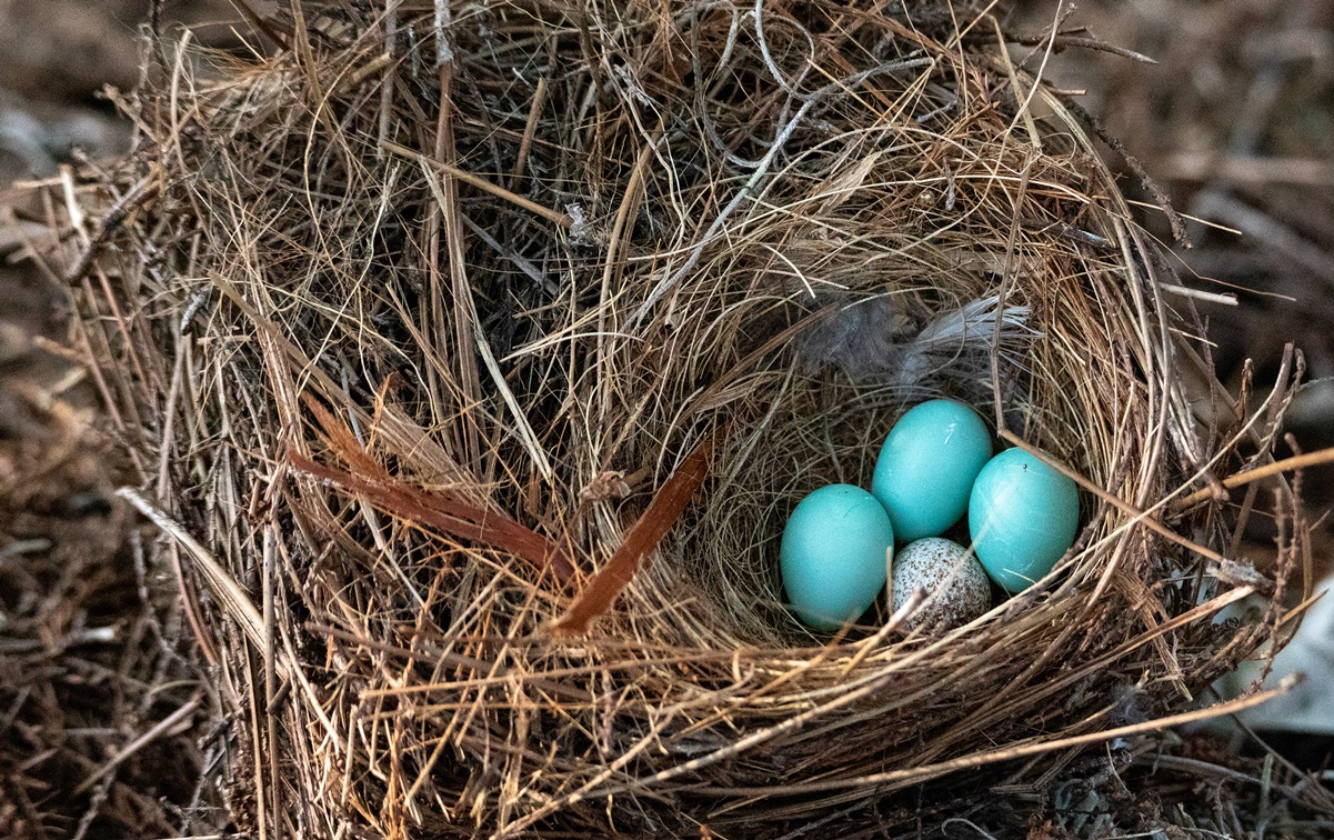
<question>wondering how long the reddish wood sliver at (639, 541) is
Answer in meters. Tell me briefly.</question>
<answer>About 0.040 metres.</answer>
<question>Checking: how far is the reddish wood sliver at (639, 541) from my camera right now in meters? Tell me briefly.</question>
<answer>Approximately 0.204 metres.</answer>
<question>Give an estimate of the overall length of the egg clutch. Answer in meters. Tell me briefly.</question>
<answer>Somewhere around 0.053 metres.</answer>
